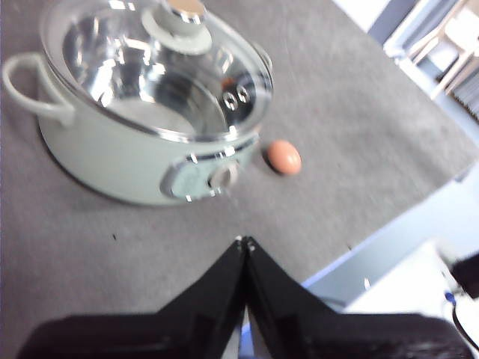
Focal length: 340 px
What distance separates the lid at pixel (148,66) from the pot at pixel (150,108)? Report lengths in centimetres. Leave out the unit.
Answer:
5.7
